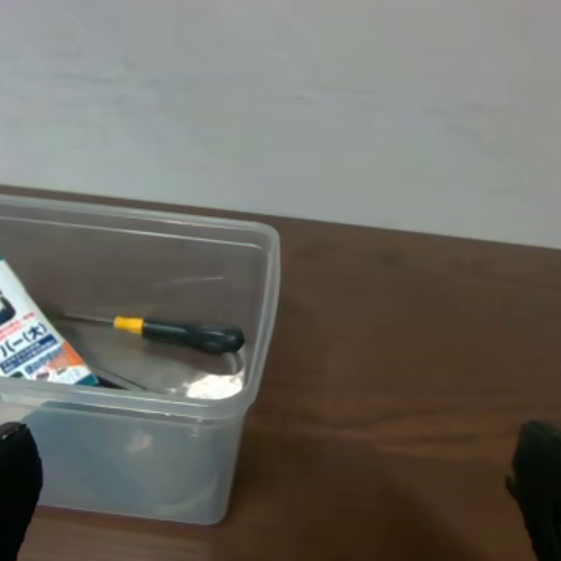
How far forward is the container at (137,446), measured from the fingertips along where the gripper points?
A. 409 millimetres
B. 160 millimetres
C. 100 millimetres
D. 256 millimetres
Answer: C.
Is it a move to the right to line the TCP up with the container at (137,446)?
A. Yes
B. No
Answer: B.
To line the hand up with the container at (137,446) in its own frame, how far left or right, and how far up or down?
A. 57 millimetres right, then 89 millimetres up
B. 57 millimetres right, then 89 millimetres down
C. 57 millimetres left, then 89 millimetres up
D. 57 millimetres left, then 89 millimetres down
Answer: D.
